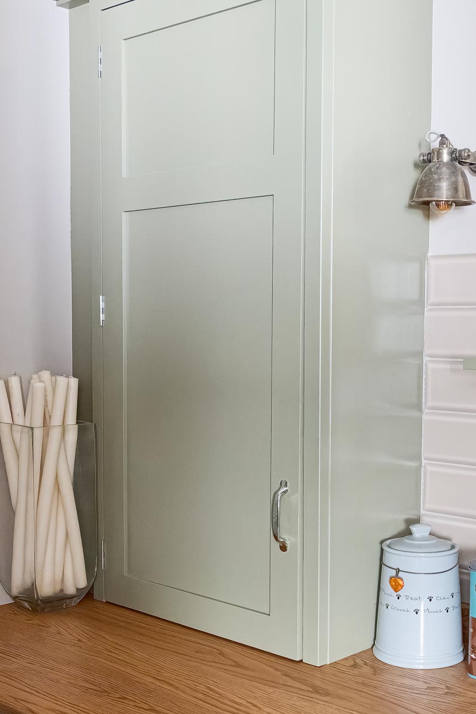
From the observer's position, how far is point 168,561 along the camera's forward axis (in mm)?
1767

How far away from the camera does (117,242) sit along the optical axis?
1.86 metres

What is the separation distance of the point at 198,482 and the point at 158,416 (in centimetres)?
16

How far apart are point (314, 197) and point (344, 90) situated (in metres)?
0.18

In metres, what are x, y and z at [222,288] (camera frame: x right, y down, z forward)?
(-0.03, -0.12, 1.67)

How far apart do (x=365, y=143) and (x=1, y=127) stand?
2.64 ft

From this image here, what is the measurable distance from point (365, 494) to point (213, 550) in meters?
0.30

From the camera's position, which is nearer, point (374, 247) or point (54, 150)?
point (374, 247)

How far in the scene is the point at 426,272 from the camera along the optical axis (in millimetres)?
1742

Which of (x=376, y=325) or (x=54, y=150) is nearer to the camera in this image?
(x=376, y=325)

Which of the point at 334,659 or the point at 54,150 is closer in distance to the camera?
the point at 334,659

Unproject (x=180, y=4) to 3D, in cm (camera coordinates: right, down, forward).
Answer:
(-11, -64, 172)

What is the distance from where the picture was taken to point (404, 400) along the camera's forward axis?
5.57 feet

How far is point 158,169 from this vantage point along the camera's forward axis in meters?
1.78

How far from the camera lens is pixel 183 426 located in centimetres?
174

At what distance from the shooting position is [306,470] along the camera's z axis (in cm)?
154

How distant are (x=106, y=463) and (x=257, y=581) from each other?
45 cm

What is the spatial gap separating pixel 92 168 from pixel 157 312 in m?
0.36

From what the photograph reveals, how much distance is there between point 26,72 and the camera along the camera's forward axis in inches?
78.2

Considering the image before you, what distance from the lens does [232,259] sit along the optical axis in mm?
1651

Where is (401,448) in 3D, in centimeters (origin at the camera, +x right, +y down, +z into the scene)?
(30, 17, 169)
